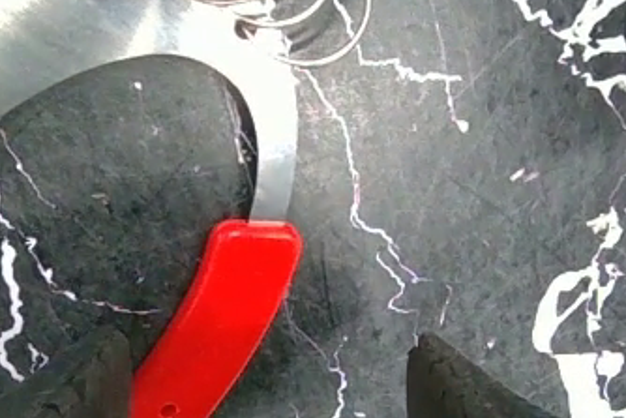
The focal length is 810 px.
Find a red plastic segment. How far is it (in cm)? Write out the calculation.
Location: (201, 355)
Edge pixels: (160, 341), (234, 381)
Span in pixels = sqrt((234 - 160)^2 + (381 - 341)^2) = 84 px
True span: about 1.6 cm
Distance = focal length * true span / span in pixels = 810 * 1.6 / 84 = 15.4 cm
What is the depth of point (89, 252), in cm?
14.2
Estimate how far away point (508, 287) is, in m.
0.17
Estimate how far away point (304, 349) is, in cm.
16.4
